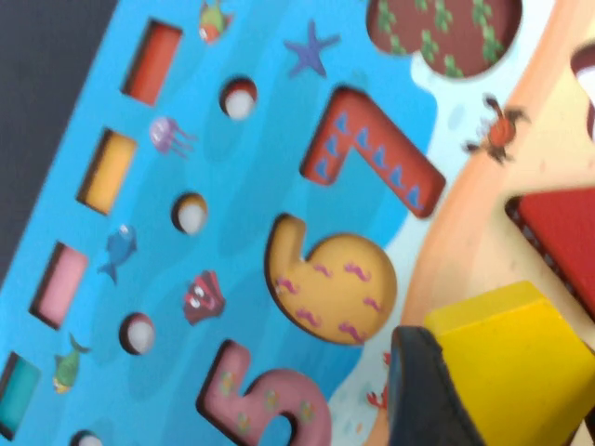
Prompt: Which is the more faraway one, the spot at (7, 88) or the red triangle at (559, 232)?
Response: the spot at (7, 88)

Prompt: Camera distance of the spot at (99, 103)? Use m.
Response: 0.181 m

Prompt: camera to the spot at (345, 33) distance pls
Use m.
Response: 0.157 m

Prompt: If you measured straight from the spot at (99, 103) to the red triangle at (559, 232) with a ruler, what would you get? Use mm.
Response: 139 mm

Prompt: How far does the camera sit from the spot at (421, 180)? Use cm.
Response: 14.5 cm

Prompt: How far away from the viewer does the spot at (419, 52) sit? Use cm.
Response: 15.0 cm

